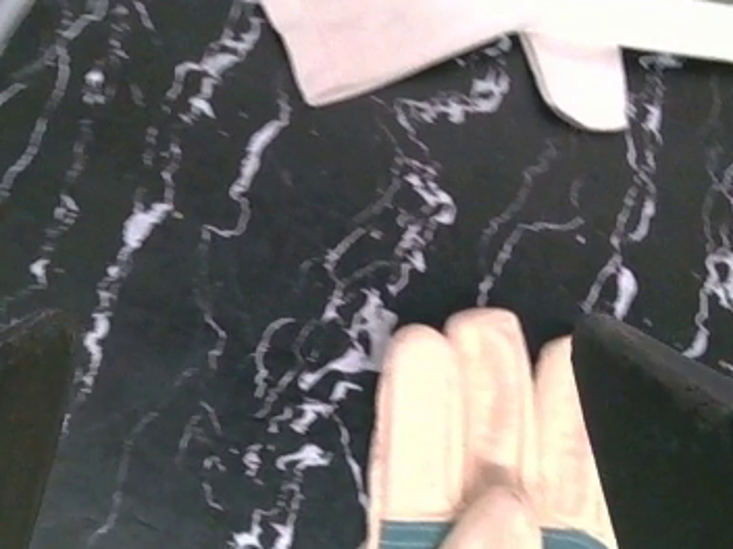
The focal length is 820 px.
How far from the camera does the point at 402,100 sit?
1.412ft

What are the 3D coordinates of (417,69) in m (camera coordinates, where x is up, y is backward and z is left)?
(0.109, -0.429, -0.027)

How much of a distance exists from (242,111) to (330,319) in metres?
0.118

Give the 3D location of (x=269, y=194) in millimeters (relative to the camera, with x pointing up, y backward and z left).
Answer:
(41, -408, 49)

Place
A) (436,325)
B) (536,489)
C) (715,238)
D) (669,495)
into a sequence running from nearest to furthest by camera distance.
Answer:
(669,495) < (536,489) < (436,325) < (715,238)

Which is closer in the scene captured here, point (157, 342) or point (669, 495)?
point (669, 495)

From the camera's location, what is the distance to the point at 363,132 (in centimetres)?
42.3

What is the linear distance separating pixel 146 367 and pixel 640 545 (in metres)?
0.292

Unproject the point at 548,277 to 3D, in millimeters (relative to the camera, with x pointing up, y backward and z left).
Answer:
(-1, -415, -91)

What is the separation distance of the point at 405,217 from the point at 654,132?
5.82 inches

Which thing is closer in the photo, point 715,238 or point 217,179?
point 217,179

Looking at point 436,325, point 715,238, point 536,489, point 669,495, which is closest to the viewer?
point 669,495

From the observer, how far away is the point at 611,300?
0.416m

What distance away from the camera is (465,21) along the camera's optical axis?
429mm

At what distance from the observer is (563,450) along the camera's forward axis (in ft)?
1.248

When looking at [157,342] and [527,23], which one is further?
[527,23]

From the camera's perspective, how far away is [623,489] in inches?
5.10

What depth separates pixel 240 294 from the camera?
1.288ft

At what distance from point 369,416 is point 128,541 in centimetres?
12.1

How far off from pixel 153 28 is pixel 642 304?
0.291 metres

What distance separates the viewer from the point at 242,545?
0.364 m

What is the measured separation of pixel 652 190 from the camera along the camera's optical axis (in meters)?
0.436

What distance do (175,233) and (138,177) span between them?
35 mm
